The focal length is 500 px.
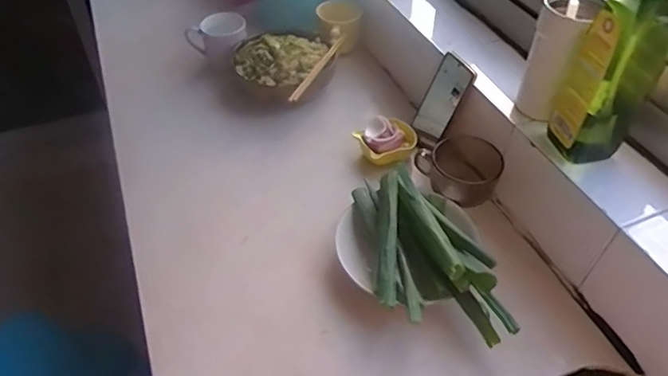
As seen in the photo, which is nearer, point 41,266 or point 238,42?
point 238,42

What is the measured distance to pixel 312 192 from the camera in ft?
2.696

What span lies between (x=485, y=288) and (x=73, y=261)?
1.881m

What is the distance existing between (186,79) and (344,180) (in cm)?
40.4

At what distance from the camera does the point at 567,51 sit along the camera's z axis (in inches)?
24.63

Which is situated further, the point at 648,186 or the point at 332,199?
the point at 332,199

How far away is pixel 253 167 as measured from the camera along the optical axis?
86.9 centimetres

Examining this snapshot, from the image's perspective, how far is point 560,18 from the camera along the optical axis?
612mm

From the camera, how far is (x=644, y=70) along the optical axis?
0.572 m

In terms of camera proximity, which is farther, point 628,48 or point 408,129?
point 408,129

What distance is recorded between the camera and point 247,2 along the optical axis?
3.915 feet

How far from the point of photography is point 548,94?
0.671 m

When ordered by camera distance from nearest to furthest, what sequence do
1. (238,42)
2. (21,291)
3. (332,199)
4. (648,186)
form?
(648,186) → (332,199) → (238,42) → (21,291)

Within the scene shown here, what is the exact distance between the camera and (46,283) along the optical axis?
1987mm

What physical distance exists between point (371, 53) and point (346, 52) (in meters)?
0.053

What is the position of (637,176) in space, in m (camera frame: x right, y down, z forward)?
(0.387, -0.015, 0.633)

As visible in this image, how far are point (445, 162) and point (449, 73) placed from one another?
0.143m

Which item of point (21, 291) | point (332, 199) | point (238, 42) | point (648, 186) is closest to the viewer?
point (648, 186)

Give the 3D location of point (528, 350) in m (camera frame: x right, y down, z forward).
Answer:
(0.243, 0.204, 0.622)

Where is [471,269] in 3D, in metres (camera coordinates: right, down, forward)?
(0.169, 0.100, 0.609)

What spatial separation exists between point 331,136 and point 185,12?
2.844ft

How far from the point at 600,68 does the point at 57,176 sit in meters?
1.851

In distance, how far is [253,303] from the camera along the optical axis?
2.194ft
